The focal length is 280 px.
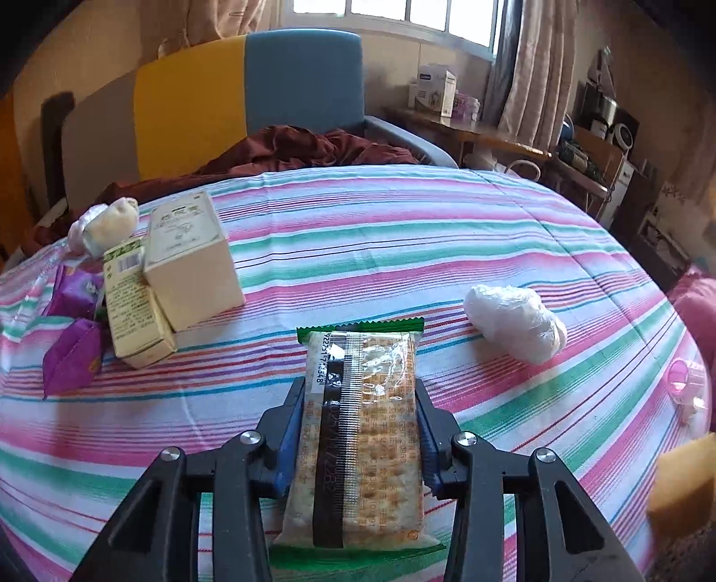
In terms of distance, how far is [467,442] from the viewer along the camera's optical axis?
0.08 m

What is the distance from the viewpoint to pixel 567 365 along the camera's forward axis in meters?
0.14

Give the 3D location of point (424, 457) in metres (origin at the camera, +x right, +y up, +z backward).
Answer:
(0.023, -0.049, -0.083)

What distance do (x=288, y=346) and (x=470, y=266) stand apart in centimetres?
15.4

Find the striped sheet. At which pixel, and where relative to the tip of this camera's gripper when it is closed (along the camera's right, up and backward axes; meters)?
(403, 233), offset (0.040, 0.107, -0.105)

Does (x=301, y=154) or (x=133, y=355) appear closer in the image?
(x=133, y=355)

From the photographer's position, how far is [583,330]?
168 millimetres

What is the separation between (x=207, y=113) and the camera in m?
0.57

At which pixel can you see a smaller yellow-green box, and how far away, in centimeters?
(134, 305), 11.1 centimeters

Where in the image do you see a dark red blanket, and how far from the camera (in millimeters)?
(291, 148), 461 millimeters

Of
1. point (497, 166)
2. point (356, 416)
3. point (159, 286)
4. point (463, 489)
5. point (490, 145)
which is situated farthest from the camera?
point (497, 166)

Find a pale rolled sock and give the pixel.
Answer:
(108,224)

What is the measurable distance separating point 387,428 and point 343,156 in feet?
1.84

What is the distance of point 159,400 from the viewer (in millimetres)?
115

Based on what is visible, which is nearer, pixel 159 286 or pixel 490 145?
pixel 159 286

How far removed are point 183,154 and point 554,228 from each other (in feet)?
3.10

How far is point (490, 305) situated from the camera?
0.14 m

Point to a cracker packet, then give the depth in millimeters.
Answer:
(363, 430), 95 millimeters

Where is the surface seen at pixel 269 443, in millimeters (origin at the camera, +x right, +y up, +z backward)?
(-28, -42, -79)

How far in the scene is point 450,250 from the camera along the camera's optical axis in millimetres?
222

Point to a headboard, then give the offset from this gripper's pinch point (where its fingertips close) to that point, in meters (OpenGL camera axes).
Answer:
[251,90], offset (-0.314, 0.700, -0.446)

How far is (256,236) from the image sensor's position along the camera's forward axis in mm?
220

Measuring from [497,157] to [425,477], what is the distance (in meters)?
1.03
